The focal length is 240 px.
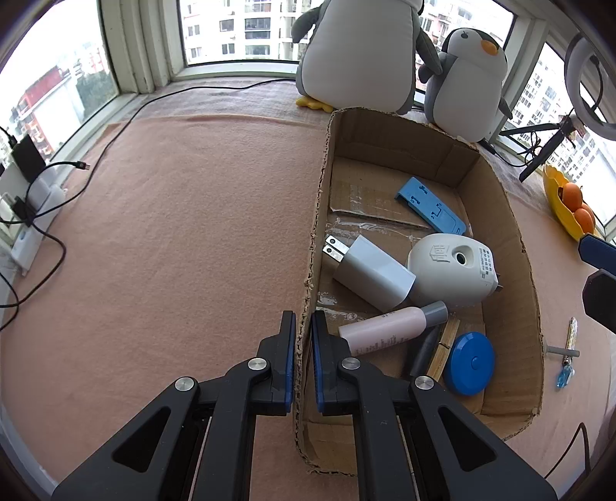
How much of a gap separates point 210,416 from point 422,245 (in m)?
0.156

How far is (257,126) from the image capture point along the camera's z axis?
0.854ft

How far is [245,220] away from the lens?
0.192 m

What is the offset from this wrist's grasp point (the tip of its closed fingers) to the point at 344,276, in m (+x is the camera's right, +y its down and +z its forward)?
(0.027, -0.022, 0.021)

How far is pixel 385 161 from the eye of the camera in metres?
0.226

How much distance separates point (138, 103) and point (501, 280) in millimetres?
620

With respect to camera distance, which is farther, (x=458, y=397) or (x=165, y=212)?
(x=165, y=212)

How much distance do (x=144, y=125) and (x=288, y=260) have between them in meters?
0.327

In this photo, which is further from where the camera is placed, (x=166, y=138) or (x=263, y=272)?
(x=166, y=138)

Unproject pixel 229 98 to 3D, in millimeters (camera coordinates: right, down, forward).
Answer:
(-118, -251, 304)

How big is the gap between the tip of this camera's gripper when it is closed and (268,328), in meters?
0.035

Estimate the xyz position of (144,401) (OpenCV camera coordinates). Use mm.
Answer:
(-113, 103, 117)

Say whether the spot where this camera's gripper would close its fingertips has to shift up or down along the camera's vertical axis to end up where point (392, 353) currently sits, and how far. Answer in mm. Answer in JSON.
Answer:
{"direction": "down", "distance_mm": 31}

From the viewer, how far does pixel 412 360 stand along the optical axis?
0.131m

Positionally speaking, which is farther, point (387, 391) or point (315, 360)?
point (315, 360)

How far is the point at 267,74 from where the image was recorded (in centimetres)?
34.5

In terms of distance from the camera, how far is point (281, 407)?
0.213 ft

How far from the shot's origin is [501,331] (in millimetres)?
135

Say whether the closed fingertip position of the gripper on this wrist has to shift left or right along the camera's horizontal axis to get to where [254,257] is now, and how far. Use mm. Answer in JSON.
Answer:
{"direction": "left", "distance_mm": 37}

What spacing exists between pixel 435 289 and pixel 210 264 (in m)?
0.161

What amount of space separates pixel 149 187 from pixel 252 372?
22.5cm

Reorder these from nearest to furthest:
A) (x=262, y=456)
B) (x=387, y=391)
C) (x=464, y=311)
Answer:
1. (x=387, y=391)
2. (x=262, y=456)
3. (x=464, y=311)

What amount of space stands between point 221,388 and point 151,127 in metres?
0.367

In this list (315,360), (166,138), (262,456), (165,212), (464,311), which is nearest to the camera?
(315,360)

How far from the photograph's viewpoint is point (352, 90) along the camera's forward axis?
0.257 meters

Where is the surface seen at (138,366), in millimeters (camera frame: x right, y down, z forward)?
(-121, 80, 128)

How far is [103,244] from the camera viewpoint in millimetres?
170
